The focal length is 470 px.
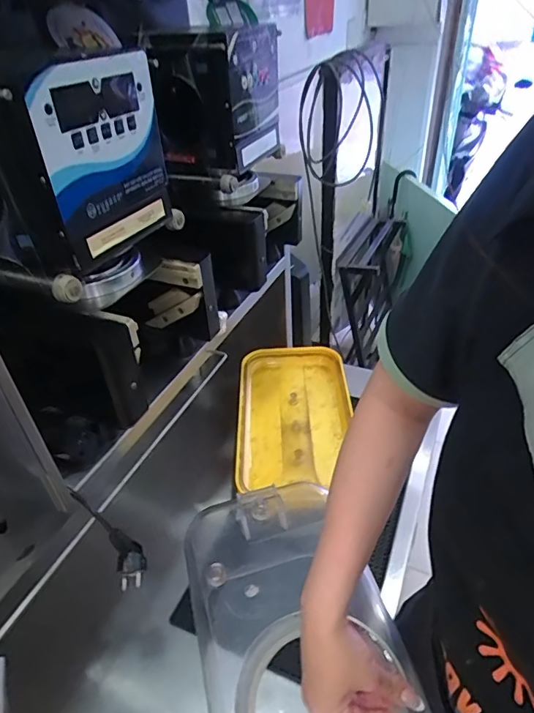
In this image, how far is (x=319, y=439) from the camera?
0.97 metres

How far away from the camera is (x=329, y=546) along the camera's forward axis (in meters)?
0.41

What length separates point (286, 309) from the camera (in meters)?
1.17

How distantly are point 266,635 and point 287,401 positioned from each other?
648 mm

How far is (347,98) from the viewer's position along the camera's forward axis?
1262mm

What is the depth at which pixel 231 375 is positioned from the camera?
114.2cm

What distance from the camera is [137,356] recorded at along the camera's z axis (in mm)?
578

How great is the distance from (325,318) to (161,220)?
1.15 m

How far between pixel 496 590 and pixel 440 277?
195 mm

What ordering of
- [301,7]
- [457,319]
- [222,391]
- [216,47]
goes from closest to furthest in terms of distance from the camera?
[457,319] < [216,47] < [222,391] < [301,7]

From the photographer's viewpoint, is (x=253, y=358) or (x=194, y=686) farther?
(x=253, y=358)

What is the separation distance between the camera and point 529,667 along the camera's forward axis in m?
0.21

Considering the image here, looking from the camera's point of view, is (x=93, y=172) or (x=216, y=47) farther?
(x=216, y=47)

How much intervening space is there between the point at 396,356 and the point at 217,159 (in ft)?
1.63

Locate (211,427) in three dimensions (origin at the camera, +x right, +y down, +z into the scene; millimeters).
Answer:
(-132, 169, 1114)

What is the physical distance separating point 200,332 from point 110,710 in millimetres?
553

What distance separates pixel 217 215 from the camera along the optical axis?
2.739ft

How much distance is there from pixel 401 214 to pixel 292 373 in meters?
1.25

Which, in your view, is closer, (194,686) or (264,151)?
(194,686)

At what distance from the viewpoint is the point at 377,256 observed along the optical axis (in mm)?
1954

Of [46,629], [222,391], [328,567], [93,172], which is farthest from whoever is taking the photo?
[222,391]

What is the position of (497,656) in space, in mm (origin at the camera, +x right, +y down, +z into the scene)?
(128, 167, 259)

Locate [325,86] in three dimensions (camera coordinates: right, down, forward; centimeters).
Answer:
(16.5, -75.5, 130.0)
